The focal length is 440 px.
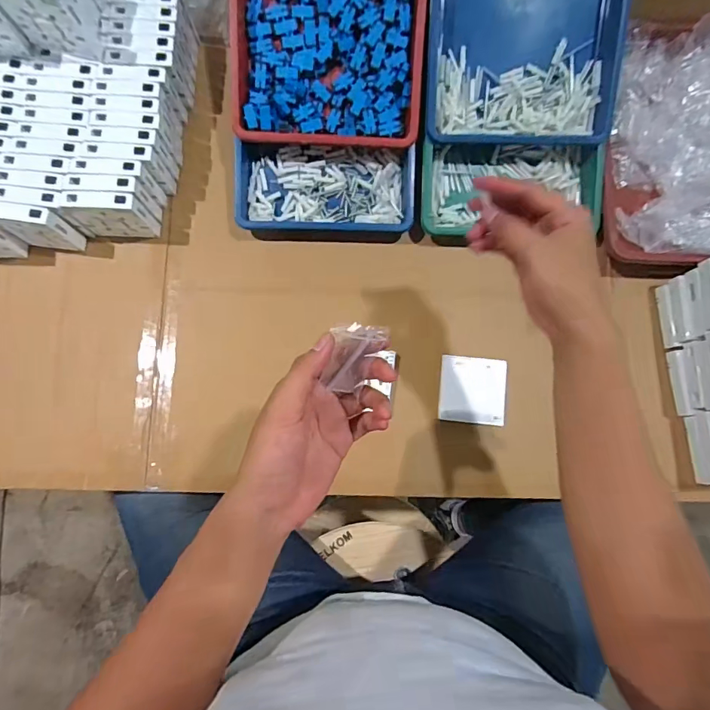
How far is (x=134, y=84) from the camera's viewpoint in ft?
1.828

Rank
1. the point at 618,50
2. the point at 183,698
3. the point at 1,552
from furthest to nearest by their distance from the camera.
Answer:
the point at 1,552 → the point at 618,50 → the point at 183,698

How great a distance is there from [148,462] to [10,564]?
1038 millimetres

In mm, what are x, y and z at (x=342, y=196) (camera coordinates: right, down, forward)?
(-17, -219, 613)

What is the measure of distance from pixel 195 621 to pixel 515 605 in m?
0.374

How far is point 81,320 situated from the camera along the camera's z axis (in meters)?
0.614

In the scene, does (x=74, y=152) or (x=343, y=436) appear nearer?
(x=343, y=436)

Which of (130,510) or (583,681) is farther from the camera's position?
(130,510)

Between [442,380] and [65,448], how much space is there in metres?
0.496

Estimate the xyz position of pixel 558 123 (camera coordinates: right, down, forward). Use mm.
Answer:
(263, -299, 573)

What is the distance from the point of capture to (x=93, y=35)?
0.555 meters

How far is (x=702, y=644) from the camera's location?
1.000ft

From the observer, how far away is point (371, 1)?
54.4 cm

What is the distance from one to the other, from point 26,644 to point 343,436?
1.399 m

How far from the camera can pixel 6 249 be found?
57.9cm

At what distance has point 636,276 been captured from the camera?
0.610 m

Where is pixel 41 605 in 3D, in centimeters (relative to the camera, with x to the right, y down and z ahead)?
(-84.4, 67.5, 119.9)

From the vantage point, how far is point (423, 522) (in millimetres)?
932

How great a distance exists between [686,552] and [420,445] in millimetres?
298

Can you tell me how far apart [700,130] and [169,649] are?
2.717ft

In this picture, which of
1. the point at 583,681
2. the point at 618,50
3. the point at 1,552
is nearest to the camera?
the point at 583,681

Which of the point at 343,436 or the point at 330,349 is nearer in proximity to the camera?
the point at 330,349

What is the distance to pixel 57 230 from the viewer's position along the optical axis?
0.549 meters
